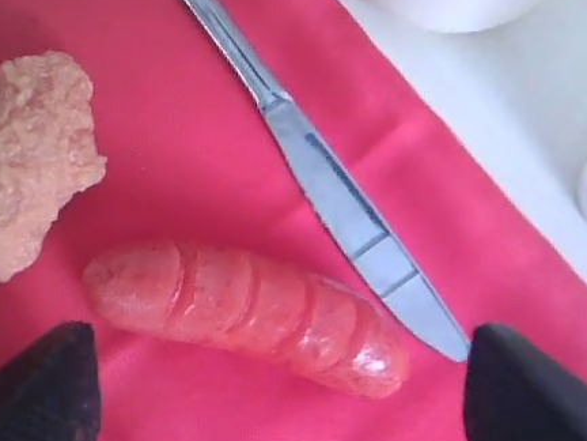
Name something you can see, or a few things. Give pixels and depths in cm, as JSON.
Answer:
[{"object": "metal knife", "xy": [310, 176], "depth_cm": 21.4}, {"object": "sausage", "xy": [243, 311], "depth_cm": 18.0}]

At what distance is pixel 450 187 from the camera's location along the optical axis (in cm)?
21.8

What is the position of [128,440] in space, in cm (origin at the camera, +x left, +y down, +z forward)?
(4.6, 6.1, 18.9)

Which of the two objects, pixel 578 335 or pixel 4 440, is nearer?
pixel 4 440

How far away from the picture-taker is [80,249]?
0.651 feet

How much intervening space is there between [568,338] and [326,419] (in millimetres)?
80

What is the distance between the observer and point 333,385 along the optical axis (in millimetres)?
191

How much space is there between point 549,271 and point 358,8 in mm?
109

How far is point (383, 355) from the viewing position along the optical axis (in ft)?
0.62

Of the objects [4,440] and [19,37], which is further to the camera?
[19,37]

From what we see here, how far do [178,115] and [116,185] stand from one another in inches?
1.19

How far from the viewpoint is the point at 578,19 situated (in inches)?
9.85

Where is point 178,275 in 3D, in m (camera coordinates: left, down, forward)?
(0.031, 0.015, 0.180)

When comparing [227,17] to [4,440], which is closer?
[4,440]

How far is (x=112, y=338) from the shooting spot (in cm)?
19.4

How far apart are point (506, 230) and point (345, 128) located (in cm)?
6.1

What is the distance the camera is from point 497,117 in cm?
23.7

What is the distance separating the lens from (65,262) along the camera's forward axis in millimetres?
197
